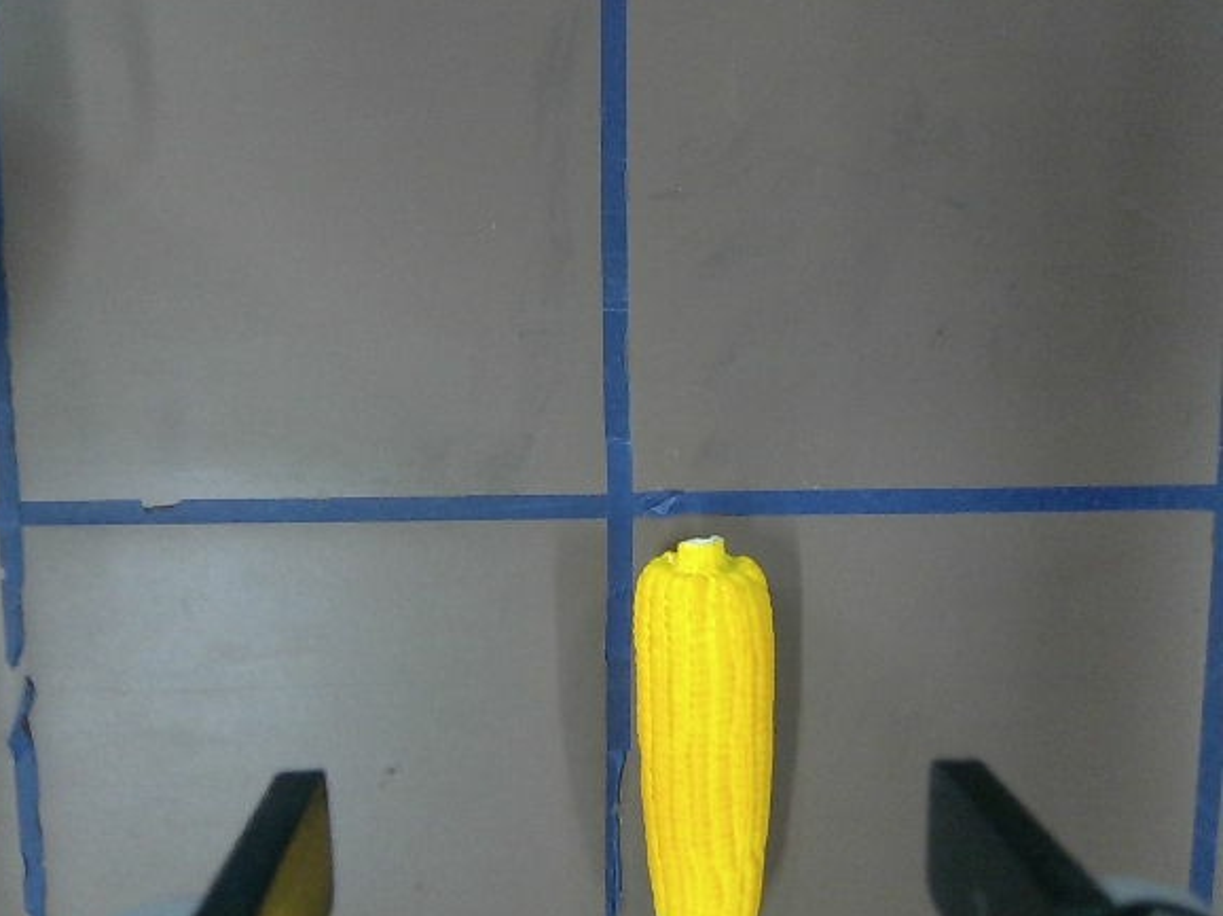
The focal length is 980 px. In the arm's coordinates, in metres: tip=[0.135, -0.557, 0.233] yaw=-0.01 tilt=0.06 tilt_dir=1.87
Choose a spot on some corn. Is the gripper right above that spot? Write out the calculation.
Corn: pixel (703, 599)
Spot straight below the gripper: (597, 552)
Offset right in the image ≈ 0.036 m
Offset up in the image ≈ -0.011 m
Image right, in the arm's axes = (cos(yaw), sin(yaw)) = (cos(-0.01), sin(-0.01)) = (1.000, -0.010)
Image up, in the arm's axes = (-sin(yaw), cos(yaw)) = (0.010, 1.000)
Move = offset right × image right + offset up × image up = 0.036 × (1.000, -0.010) + (-0.011) × (0.010, 1.000) = (0.036, -0.011) m
New position = tip + move = (0.135, -0.557) + (0.036, -0.011) = (0.171, -0.568) m
Length of the move = √(0.036² + (-0.011)²) = 0.038 m
Lined up (within 0.02 m)? 0.038 ≥ 0.02, so no
